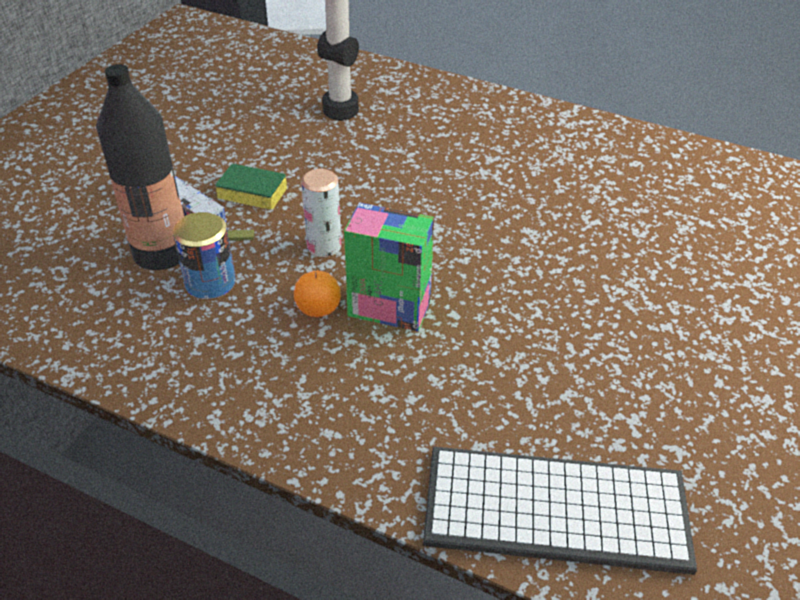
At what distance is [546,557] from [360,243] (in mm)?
452

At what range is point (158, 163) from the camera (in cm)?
114.9

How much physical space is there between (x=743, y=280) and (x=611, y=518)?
0.504 m

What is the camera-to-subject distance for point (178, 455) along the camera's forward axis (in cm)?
204.8

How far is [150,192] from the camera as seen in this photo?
116.7cm

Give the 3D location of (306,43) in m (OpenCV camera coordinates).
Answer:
(-0.200, -0.547, 1.780)

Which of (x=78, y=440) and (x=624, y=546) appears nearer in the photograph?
(x=624, y=546)

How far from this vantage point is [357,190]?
55.65 inches

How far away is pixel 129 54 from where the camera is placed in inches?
68.41

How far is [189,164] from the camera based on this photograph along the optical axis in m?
1.461

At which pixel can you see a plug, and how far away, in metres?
[240, 235], 1.313 metres

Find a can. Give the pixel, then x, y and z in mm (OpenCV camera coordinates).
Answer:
(321, 212), at (-115, -128, 1224)

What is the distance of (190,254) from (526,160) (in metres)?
0.636

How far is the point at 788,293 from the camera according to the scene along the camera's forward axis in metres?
1.245

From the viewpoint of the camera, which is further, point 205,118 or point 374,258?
point 205,118

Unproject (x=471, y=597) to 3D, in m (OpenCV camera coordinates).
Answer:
(0.154, 0.640, 1.796)

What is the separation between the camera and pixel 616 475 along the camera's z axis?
0.992 m

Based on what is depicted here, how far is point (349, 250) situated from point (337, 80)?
0.530 m

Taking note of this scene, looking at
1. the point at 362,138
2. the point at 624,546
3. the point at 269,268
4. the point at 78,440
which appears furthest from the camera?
the point at 78,440
